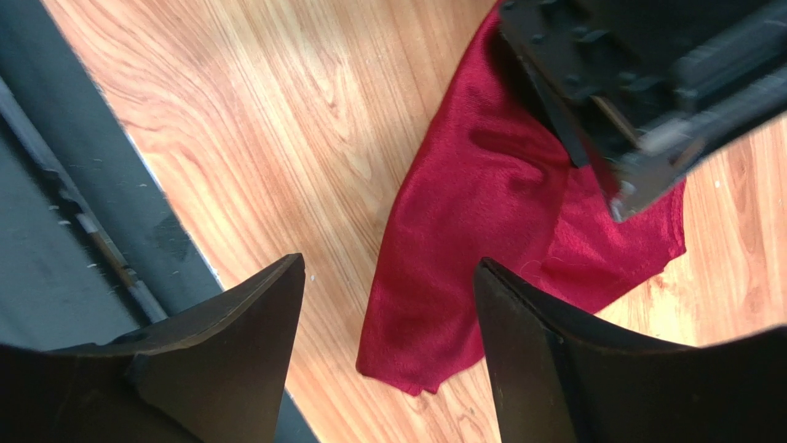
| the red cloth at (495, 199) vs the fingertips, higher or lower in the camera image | Higher |
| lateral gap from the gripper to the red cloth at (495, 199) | Right 5.2 cm |
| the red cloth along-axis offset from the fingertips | 4.7 cm |
